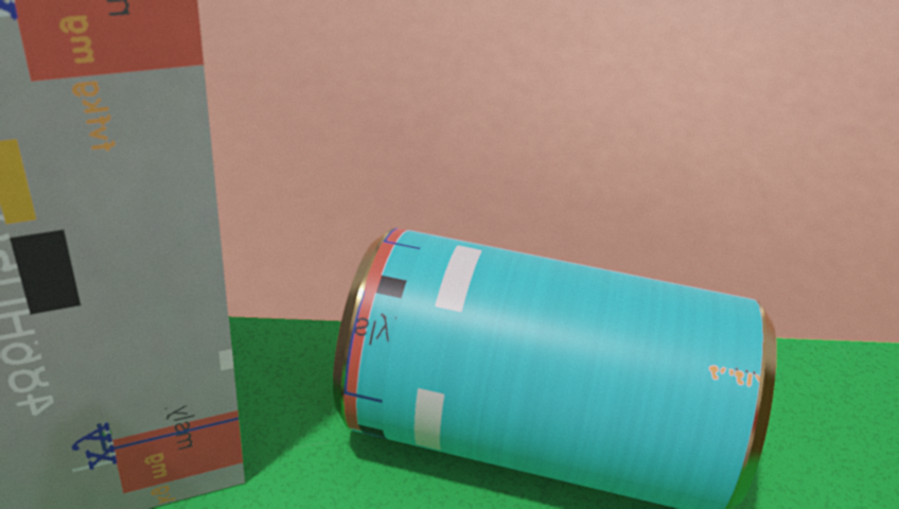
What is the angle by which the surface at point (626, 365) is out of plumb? 52 degrees
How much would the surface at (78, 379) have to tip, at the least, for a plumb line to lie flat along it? 0 degrees
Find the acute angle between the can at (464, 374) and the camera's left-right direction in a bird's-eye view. 14 degrees
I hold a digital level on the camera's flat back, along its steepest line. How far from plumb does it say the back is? 36 degrees
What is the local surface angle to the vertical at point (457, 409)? 10 degrees
